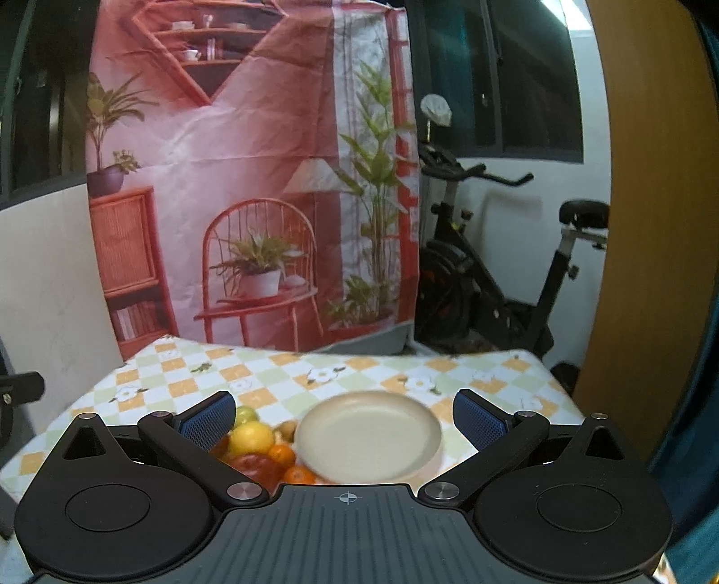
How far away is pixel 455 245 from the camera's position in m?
1.409

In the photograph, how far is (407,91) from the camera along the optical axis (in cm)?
118.8

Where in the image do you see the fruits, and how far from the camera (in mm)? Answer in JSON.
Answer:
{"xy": [258, 449], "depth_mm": 388}

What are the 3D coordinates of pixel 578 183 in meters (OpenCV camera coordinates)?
(0.964, -0.541, 1.060)

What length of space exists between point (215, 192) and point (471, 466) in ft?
3.483

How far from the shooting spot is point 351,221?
1248 mm

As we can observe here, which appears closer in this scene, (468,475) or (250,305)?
(468,475)

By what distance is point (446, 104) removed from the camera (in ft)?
5.157

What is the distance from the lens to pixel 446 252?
56.23 inches

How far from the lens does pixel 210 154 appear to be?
0.894 metres

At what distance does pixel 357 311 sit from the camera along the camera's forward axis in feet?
4.540

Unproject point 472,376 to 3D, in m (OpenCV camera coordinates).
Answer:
(0.239, 0.116, 0.587)

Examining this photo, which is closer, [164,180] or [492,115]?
[164,180]

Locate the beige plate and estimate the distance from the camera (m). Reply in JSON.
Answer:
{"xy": [370, 438], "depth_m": 0.447}

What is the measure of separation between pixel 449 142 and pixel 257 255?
1368 mm

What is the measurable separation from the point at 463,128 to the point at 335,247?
3.830ft

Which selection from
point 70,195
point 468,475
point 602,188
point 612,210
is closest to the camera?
point 468,475

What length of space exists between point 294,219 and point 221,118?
432 millimetres

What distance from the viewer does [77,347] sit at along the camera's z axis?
3.430ft
